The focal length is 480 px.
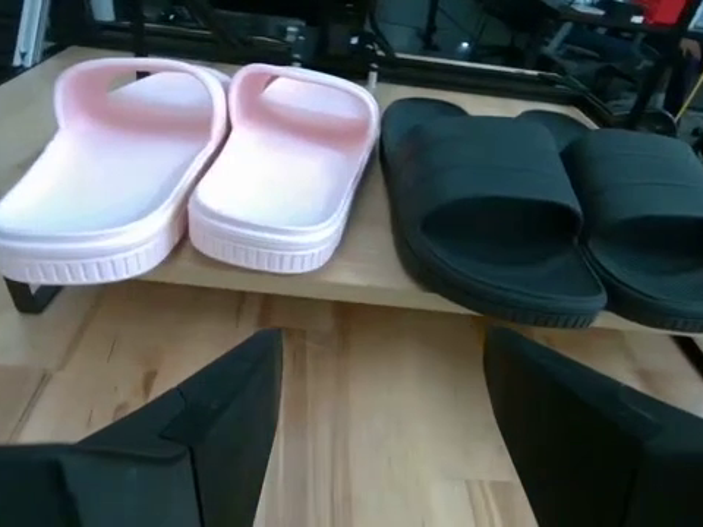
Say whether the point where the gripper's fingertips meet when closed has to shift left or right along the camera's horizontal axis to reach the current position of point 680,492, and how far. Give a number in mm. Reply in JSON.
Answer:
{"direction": "right", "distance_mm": 28}

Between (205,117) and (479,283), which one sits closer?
(479,283)

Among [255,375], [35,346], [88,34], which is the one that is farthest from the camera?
[88,34]

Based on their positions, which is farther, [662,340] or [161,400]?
[662,340]

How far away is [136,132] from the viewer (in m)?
0.293

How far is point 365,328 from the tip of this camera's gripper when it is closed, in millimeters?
180

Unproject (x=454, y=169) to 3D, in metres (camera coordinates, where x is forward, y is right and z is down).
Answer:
(0.248, 0.053, -0.049)

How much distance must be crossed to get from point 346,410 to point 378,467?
0.033 metres

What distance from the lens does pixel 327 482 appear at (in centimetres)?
20.9

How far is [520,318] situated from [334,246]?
0.096 m

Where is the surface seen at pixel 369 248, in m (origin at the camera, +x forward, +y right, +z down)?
(0.269, 0.010, -0.009)

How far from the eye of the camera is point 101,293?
0.279 metres

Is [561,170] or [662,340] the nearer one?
[561,170]

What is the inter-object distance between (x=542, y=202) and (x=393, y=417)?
0.132 m

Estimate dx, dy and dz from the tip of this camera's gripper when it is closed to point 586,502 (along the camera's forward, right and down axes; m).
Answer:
(-0.040, 0.026, 0.016)

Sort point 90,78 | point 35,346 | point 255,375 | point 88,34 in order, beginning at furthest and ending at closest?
1. point 88,34
2. point 90,78
3. point 35,346
4. point 255,375

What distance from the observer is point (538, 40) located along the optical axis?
301.7 centimetres

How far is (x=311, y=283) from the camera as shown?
23.7cm

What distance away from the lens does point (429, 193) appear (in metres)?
0.244

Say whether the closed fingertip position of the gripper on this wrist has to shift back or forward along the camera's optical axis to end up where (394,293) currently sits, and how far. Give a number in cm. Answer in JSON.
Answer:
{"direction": "forward", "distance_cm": 13.3}

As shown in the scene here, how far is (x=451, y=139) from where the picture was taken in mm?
262

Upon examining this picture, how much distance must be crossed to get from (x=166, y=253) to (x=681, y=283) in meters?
0.253

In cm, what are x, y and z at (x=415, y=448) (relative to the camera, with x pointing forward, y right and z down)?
(22.8, 3.0, 8.9)

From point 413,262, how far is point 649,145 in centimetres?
16.1

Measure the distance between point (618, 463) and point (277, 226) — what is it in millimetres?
173

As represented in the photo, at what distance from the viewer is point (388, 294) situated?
24.3cm

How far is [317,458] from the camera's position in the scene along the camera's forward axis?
0.217m
